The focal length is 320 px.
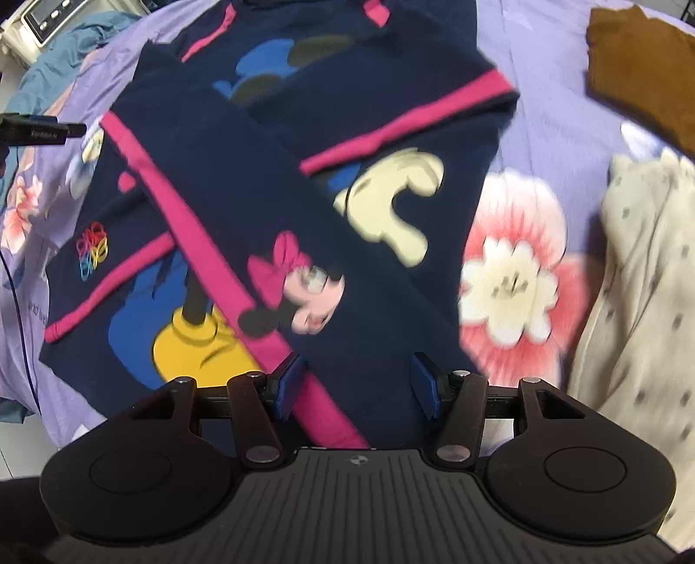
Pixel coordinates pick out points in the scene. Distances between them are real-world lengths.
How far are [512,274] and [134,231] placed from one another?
0.274m

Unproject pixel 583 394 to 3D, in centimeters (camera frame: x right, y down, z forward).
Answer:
(10.9, 5.4, 11.9)

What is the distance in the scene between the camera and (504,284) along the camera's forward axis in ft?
0.557

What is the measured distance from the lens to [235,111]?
0.743 feet

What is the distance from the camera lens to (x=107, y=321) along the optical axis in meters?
0.200

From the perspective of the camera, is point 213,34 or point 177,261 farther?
point 213,34

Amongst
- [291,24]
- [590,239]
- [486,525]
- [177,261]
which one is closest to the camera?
[486,525]

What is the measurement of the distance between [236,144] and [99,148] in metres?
0.225

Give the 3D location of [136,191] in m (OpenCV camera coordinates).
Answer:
(-0.189, -0.077, 0.225)

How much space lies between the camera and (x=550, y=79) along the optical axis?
0.651ft

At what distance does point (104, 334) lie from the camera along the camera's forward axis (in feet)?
0.650

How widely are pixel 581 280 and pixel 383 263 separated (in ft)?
0.405

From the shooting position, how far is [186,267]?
0.197 metres

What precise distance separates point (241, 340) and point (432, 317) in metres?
0.108

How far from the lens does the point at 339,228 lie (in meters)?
0.189

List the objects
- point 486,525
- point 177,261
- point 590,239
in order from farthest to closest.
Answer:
point 177,261
point 590,239
point 486,525

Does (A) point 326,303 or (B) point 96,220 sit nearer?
(A) point 326,303

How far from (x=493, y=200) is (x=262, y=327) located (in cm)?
15.8

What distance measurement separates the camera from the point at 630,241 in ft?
0.378

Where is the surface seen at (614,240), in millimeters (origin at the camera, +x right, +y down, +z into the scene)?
(135, -21, 127)

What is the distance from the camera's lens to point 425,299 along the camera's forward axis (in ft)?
0.561

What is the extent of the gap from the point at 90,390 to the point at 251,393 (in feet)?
0.740
